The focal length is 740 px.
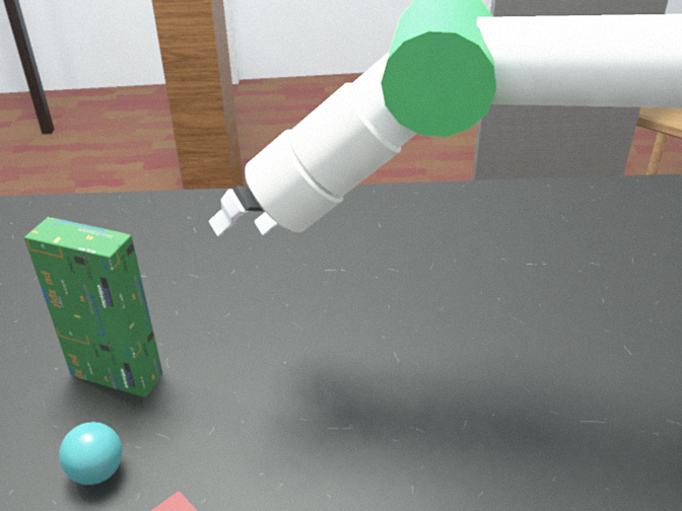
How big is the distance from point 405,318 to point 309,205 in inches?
11.23

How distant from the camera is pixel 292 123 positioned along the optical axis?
2.707 metres

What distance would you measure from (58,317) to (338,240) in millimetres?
389

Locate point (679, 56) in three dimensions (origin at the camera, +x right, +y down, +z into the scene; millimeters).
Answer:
(237, -140, 528)

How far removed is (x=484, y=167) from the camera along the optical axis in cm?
172.8

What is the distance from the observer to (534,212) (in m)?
1.046

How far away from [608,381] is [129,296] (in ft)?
1.651

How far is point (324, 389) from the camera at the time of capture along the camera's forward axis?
787 millimetres

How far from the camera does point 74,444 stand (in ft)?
2.182

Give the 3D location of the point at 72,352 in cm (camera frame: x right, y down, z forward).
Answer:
(-28.5, 10.3, 77.7)

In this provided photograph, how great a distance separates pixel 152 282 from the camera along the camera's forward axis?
93.3 centimetres

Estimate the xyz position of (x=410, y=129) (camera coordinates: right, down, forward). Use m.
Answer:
(0.056, -0.101, 0.595)

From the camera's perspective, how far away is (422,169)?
2.432 meters

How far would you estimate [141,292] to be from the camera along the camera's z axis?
729 mm

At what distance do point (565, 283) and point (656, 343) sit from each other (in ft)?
0.423

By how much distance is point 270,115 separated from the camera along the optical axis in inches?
108.74

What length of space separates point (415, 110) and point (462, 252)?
0.417 meters
